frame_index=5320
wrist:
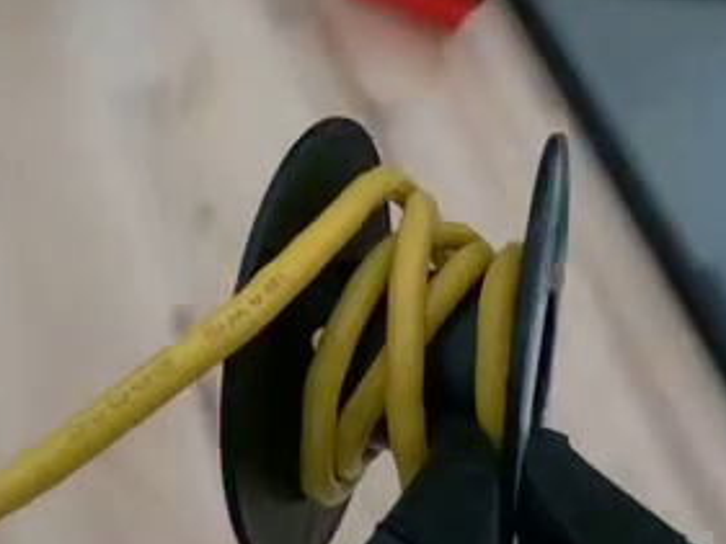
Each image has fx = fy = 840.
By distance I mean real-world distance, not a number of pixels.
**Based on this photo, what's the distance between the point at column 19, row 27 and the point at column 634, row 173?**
17.0 in

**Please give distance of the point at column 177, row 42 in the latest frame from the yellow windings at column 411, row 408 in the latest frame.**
19.9 in

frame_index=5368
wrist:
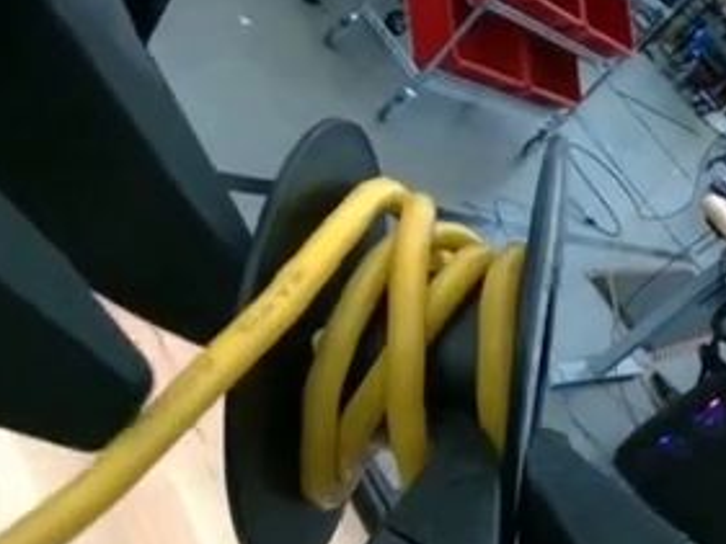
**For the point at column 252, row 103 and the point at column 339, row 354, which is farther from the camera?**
the point at column 252, row 103

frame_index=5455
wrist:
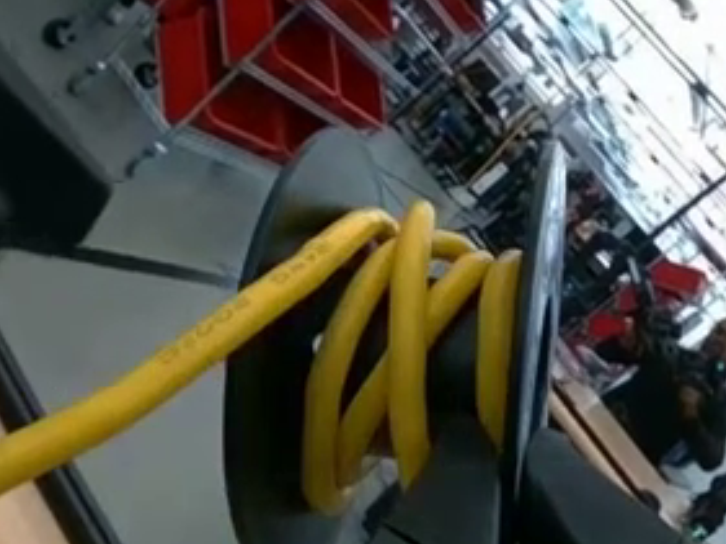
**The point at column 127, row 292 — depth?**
100.4 in

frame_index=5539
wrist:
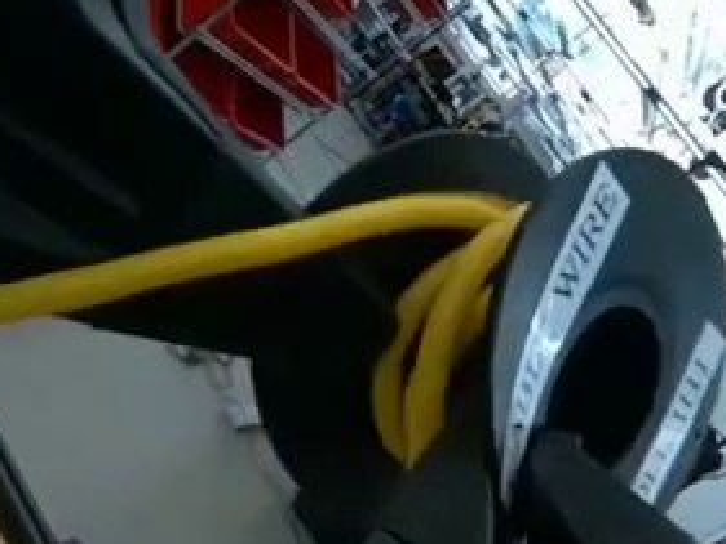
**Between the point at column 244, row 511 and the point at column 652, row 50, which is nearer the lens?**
the point at column 244, row 511

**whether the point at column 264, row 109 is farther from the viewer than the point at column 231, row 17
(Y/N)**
Y

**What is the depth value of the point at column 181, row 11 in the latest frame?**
119.8 in

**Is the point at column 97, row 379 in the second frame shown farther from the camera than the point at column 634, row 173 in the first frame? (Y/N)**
N

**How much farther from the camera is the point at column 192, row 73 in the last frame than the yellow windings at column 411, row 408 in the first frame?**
123.1 in

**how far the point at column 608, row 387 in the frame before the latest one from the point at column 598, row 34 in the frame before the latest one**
83.5 in

